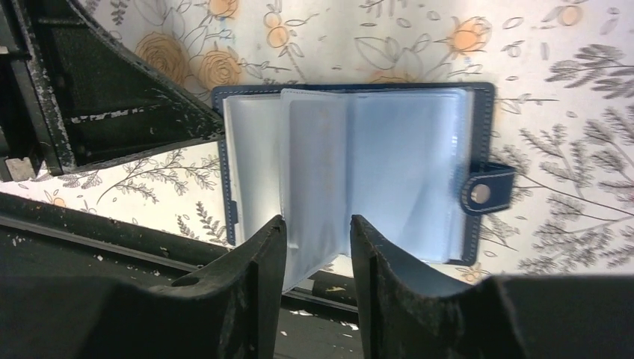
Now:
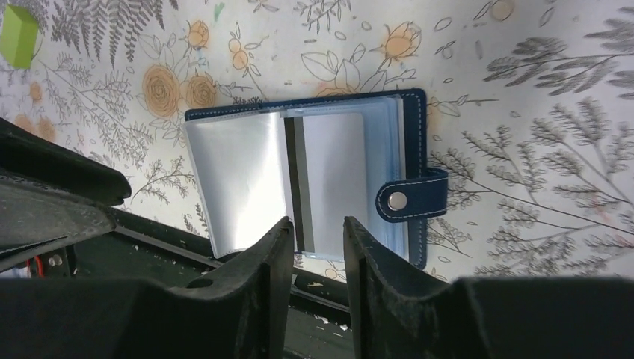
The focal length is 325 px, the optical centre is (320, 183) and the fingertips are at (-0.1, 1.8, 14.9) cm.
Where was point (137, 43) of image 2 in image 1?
[132, 2]
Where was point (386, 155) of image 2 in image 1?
[454, 147]
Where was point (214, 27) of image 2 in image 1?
out of view
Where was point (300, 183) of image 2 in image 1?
[353, 174]
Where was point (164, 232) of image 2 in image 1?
[137, 238]
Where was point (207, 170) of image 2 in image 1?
[245, 155]
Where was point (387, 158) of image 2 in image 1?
[455, 151]
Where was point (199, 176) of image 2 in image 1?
[237, 161]
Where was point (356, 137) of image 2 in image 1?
[424, 127]
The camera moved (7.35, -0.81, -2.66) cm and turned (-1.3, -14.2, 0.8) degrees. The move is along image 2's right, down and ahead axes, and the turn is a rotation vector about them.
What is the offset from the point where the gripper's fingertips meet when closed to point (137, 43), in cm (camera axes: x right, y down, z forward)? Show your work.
In image 1: (132, 2)
Lens distortion: small
Corrected for the turn = (132, 2) rotated by (1.3, 14.2, -0.8) degrees = (224, 13)
Shift in x = 224 - 137 = 87 px
Pixels from centre = 224 - 320 = -96 px
Depth = (focal length · move right - pixels from centre · move ahead) / shift = (325 · 7.35 - (-96) · (-2.66)) / 87 = (2388.75 - 255.36) / 87 = 2133.39 / 87 = 24.5 cm
Right of the camera ≈ -13.9 cm
Down from the camera ≈ -10.8 cm
From the fingertips = (right, down, depth) - fingertips = (-13.9, -10.8, 24.5) - (-0.1, 1.8, 14.9) = (-13.8, -12.6, 9.6) cm
Between the fingers? no
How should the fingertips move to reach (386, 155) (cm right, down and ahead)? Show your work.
In image 1: (454, 147)
Lens distortion: small
Corrected for the turn = (454, 147) rotated by (1.3, 14.2, -0.8) degrees = (561, 131)
Shift in x = 561 - 386 = 175 px
Pixels from centre = 561 - 320 = 241 px
Depth = (focal length · move right - pixels from centre · move ahead) / shift = (325 · 7.35 - 241 · (-2.66)) / 175 = (2388.75 - (-641.06)) / 175 = 3029.81 / 175 = 17.3 cm
Right of the camera = (x - centre x) · depth / focal length = (386 - 320) · 17.3 / 325 = 3.5 cm
Down from the camera = (y - centre y) · depth / focal length = (155 - 183) · 17.3 / 325 = -1.5 cm
From the fingertips = (right, down, depth) - fingertips = (3.5, -1.5, 17.3) - (-0.1, 1.8, 14.9) = (3.6, -3.3, 2.4) cm
Between the fingers? no
